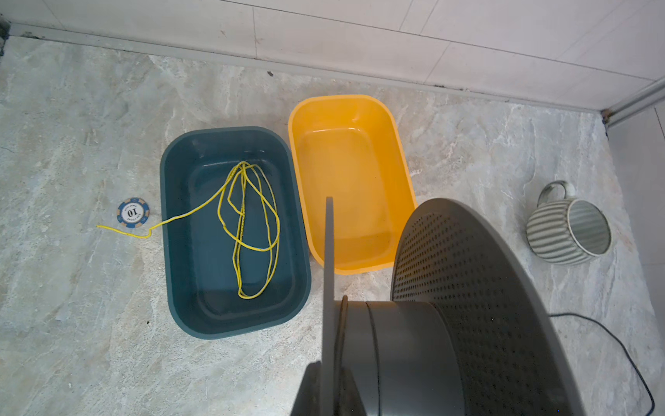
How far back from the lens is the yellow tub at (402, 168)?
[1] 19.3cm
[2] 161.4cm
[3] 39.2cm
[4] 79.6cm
[3]
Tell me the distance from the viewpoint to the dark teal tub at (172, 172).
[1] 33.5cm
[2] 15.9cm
[1]
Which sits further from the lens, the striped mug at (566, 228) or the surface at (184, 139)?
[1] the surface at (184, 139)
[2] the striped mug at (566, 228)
[2]
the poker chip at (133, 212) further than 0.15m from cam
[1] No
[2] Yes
[2]
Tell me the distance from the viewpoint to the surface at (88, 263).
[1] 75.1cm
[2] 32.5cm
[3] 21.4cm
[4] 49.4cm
[2]
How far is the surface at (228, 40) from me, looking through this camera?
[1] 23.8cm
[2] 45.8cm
[2]
